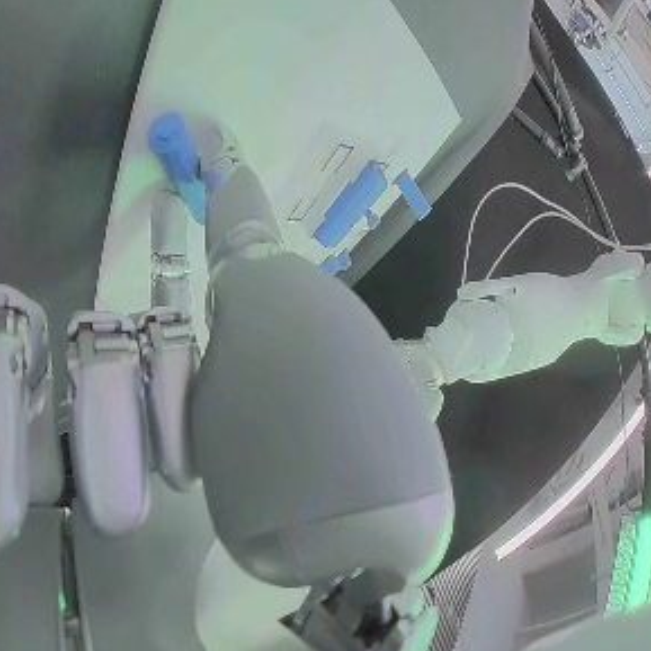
Input: Find the depth of the spot at (x=188, y=167). Answer in centimetres.
Output: roughly 9.9 cm
Input: I'd like the distance from the camera to the spot at (x=138, y=125). Answer in centimetres.
Output: roughly 7.9 cm
Input: Who's closer to the camera, the spot at (x=134, y=66) or the spot at (x=298, y=25)?
Output: the spot at (x=134, y=66)
Input: What's the camera's distance to the spot at (x=93, y=48)? Answer in centimetres.
Output: roughly 5.1 cm
Input: For this image, determine the depth of the spot at (x=302, y=116). Answer in centimetres.
Output: roughly 13.9 cm
